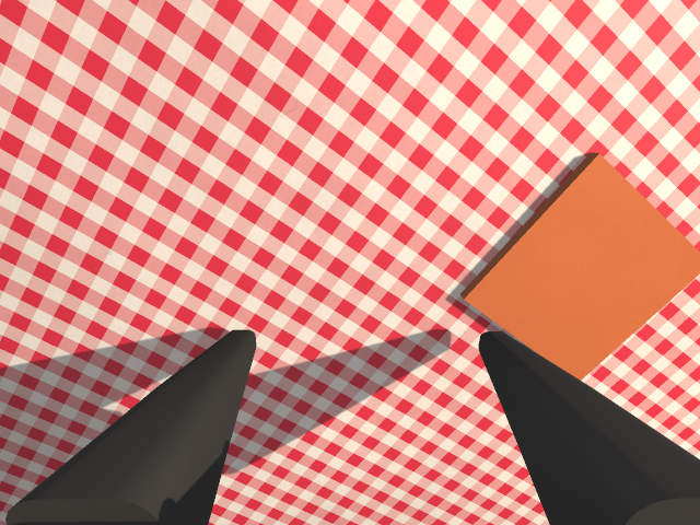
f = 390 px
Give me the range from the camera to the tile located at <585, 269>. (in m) 0.101 meters
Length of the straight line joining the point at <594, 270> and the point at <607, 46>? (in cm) 5.3 centimeters
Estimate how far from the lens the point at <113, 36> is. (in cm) 8.0 centimeters
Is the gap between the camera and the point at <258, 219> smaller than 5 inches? Yep
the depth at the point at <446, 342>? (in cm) 11.1 centimeters
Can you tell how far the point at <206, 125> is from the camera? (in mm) 87 millimeters
